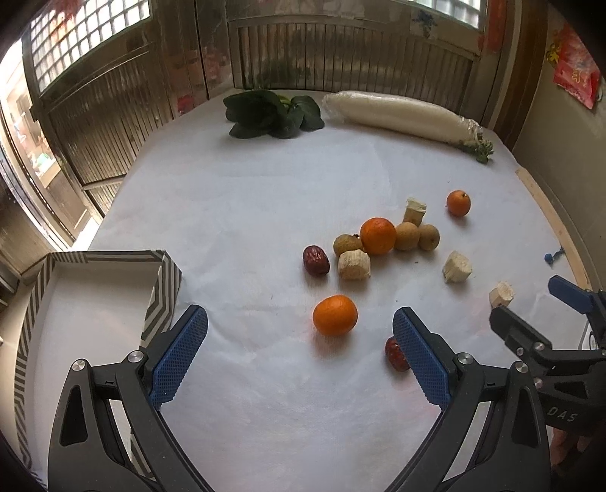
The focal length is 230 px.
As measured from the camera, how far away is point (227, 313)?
0.178 metres

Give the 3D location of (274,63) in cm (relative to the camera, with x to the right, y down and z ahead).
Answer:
(-6.1, -44.7, 43.5)

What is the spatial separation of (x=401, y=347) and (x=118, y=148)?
3.042 feet

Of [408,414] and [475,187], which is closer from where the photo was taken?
[408,414]

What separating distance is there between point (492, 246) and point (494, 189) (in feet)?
0.482

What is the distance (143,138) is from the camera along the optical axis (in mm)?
570

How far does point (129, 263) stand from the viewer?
181 millimetres

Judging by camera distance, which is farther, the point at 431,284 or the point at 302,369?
the point at 431,284

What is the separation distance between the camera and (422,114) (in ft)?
1.045

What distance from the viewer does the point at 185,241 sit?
222mm

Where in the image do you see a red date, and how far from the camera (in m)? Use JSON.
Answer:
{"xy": [394, 354], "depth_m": 0.146}

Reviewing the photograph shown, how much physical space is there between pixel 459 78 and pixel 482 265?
1.861ft

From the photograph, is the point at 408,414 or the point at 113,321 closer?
the point at 408,414

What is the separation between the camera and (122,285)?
0.186 m

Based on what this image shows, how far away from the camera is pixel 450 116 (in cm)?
30.9

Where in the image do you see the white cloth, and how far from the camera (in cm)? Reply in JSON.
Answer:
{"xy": [246, 197], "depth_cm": 25.8}

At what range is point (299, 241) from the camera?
0.726 feet

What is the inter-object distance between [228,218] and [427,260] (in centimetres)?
21.0

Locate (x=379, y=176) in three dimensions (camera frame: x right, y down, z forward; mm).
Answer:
(104, -93, 283)

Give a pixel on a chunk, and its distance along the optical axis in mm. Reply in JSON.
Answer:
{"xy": [353, 265], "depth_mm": 179}
